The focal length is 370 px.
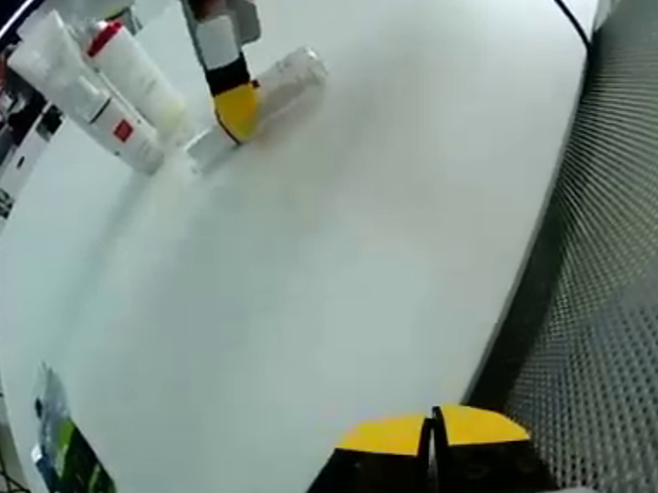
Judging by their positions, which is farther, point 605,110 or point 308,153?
point 308,153

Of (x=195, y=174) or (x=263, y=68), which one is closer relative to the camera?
(x=195, y=174)

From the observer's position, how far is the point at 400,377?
0.464 ft

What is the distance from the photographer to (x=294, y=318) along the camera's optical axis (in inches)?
6.92

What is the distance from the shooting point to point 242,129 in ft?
0.777

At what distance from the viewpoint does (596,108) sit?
15.0cm

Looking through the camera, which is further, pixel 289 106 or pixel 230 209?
pixel 289 106

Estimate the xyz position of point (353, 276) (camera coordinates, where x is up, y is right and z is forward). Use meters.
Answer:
(-0.014, 0.011, 0.172)

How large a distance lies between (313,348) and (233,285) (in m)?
0.065

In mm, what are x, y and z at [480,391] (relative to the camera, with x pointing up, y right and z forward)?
(-58, 57, 127)

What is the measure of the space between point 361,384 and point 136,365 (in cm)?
16.2

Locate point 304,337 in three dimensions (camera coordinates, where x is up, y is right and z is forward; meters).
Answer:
(-0.042, -0.012, 0.169)

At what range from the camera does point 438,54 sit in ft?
0.731

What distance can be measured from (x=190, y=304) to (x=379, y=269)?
0.398 feet

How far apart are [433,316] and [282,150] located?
151 mm

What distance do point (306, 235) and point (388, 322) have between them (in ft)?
0.221

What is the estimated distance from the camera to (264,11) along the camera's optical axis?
410 millimetres

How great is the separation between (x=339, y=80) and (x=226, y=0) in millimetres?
110

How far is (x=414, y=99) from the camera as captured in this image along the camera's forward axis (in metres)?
0.209

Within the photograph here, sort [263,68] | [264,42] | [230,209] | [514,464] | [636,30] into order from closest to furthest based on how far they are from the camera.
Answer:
1. [514,464]
2. [636,30]
3. [230,209]
4. [263,68]
5. [264,42]

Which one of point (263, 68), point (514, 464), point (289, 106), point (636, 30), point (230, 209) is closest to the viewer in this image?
point (514, 464)

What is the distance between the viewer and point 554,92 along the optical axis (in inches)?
6.65

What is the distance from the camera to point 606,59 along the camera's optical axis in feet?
0.496
